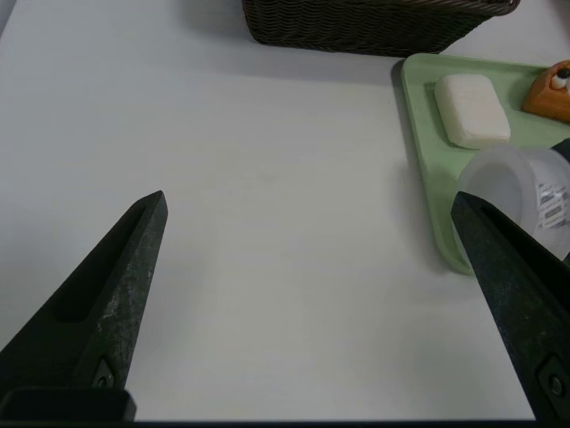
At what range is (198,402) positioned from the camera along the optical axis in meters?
0.27

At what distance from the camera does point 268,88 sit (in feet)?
1.31

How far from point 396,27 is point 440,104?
0.09 m

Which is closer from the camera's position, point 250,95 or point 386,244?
point 386,244

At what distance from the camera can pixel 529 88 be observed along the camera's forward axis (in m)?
0.44

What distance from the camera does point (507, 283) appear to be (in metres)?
0.09

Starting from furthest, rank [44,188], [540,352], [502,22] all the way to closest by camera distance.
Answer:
[502,22] > [44,188] > [540,352]

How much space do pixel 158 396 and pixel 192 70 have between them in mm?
307

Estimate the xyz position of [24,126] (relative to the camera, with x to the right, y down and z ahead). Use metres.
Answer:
(-0.237, -0.080, 0.339)

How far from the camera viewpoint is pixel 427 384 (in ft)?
1.00

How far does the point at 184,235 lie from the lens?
1.052 feet

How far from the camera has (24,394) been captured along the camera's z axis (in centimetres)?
5.8

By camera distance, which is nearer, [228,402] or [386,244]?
[228,402]

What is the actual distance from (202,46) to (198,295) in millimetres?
270

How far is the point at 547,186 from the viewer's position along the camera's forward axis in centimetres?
26.8

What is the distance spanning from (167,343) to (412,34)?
38.6 cm

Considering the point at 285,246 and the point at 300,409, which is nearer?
the point at 300,409

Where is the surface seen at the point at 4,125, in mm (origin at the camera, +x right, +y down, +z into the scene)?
(-254, -80, 336)

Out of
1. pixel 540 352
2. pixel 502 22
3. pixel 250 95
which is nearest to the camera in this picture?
pixel 540 352

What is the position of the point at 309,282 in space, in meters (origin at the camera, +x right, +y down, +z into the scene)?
(0.020, 0.057, 0.321)

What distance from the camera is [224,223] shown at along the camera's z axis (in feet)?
1.08

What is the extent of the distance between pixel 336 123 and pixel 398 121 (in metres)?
0.07
